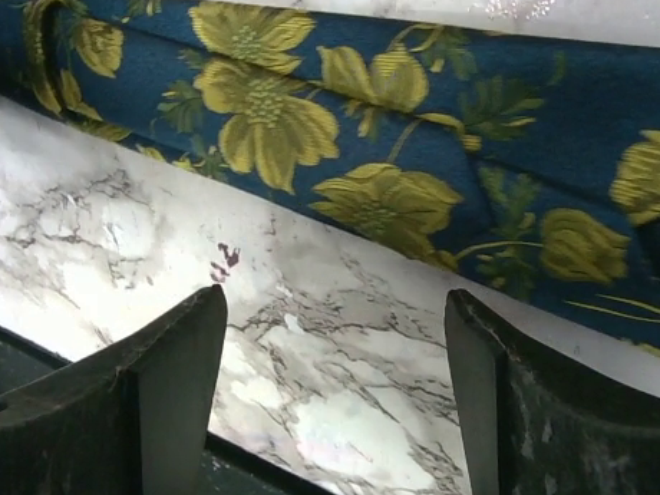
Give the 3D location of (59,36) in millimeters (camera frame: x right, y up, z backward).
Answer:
(-95, 74, -198)

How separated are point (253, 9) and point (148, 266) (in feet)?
0.402

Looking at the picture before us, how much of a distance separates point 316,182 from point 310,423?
0.100m

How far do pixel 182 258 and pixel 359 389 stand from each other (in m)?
0.085

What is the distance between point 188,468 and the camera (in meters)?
0.121

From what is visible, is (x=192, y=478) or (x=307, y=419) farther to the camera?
(x=307, y=419)

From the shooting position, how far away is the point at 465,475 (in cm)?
17.8

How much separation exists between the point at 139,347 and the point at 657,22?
0.384 ft

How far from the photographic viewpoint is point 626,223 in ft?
0.385

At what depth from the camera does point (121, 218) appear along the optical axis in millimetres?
236

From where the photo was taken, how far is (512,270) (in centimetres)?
13.7

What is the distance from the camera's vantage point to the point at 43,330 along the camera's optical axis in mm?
320

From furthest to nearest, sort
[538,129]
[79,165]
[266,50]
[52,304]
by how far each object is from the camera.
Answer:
[52,304], [79,165], [266,50], [538,129]

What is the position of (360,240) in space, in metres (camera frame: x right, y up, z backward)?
(0.009, 0.002, -0.168)

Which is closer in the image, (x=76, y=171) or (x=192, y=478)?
(x=192, y=478)

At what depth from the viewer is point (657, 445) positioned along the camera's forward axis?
4.4 cm

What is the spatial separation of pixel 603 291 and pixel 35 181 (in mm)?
248

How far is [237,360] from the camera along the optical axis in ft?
0.738

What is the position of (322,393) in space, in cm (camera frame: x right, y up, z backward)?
(-0.3, -5.2, -20.3)

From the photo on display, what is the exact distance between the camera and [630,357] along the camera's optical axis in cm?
13.3

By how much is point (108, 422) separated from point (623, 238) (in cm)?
10.5

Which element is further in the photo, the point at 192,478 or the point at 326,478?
the point at 326,478

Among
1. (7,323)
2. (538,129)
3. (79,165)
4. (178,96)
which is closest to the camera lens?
(538,129)
